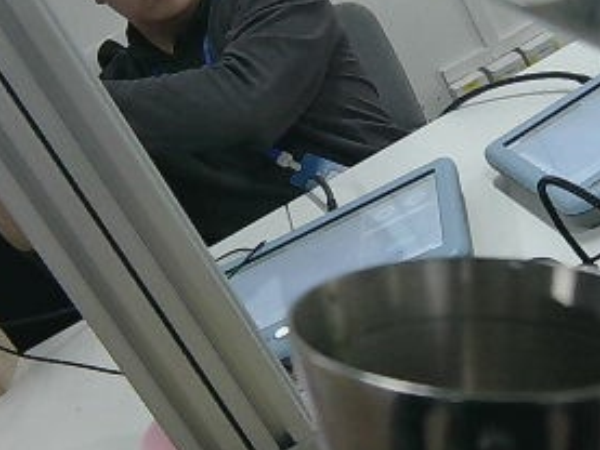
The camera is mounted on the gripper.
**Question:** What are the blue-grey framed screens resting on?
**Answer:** They are resting on a white table.

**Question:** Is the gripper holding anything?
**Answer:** No gripper fingers can be clearly seen, so it isn't clear whether anything is being held.

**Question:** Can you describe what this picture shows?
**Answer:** A shiny metal container and a metal post are in front of a white table with blue-framed screens, and someone in dark clothes is behind it.

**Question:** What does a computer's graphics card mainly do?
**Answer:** It mainly produces the images that are shown on the screen.

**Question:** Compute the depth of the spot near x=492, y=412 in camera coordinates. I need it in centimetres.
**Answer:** 14.0 centimeters

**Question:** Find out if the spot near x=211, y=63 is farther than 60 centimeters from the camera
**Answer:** yep

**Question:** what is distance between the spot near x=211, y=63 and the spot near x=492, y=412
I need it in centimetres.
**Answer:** 123.7 centimeters

